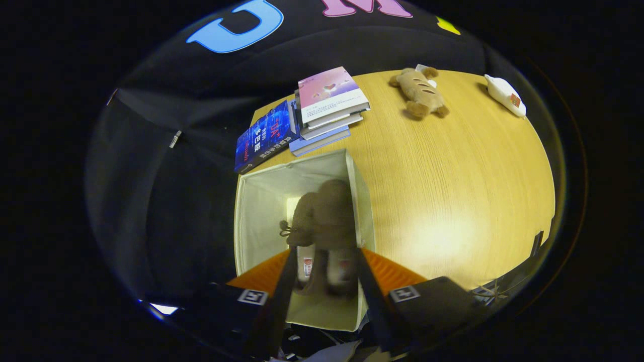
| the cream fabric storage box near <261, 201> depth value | 30.9 centimetres |
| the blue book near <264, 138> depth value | 45.8 centimetres |
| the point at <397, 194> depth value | 33.0 centimetres |
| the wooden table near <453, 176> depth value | 28.2 centimetres |
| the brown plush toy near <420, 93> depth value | 30.0 centimetres |
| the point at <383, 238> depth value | 31.4 centimetres |
